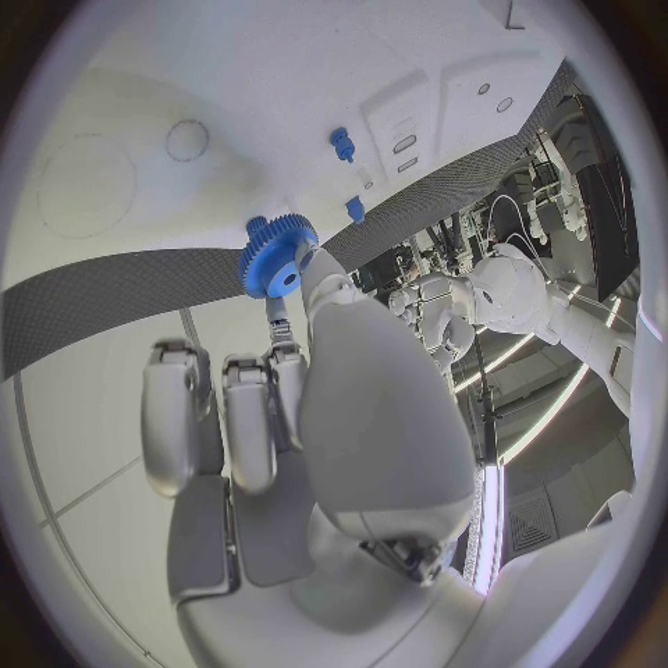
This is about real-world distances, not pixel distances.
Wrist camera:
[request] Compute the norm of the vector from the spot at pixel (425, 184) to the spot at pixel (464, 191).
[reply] 19.2 cm
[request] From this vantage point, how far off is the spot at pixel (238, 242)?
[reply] 18.8 cm
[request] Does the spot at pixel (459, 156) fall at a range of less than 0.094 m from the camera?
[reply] no
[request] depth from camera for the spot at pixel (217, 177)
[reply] 9.8 cm
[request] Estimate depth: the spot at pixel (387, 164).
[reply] 16.4 cm
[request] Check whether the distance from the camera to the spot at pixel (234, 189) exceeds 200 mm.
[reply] no
